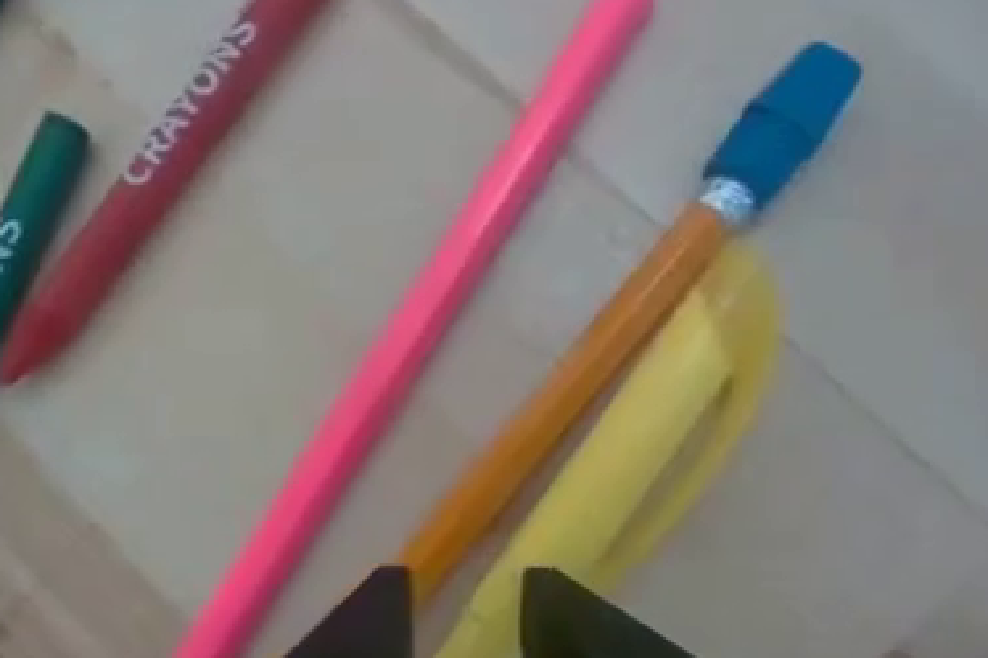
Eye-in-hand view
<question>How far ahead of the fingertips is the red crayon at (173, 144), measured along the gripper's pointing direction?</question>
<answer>5.1 centimetres.</answer>
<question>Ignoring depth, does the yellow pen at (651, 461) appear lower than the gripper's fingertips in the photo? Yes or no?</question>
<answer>No.</answer>
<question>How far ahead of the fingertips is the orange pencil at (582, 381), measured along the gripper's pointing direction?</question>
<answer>2.4 centimetres.</answer>
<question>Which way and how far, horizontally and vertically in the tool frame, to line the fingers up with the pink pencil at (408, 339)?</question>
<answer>0.7 centimetres to the left, then 2.6 centimetres up.</answer>
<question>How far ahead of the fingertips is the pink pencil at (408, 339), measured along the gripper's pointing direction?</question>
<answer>3.2 centimetres.</answer>
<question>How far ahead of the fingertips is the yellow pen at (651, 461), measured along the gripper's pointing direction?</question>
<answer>1.3 centimetres.</answer>
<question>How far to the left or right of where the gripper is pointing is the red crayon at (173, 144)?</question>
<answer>4.5 centimetres to the left.</answer>
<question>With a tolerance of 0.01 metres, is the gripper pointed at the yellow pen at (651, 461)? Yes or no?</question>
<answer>No.</answer>
